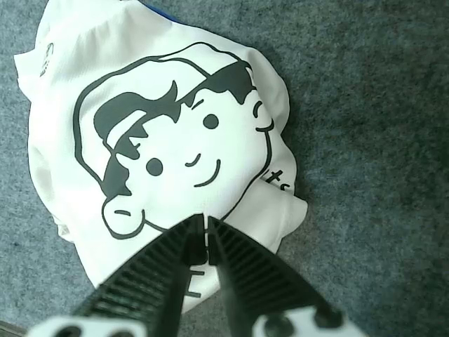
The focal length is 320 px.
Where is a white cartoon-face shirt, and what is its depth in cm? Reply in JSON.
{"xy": [159, 116], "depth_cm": 19.9}
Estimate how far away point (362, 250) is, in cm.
23.2
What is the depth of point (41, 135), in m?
0.211
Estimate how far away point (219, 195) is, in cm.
17.6
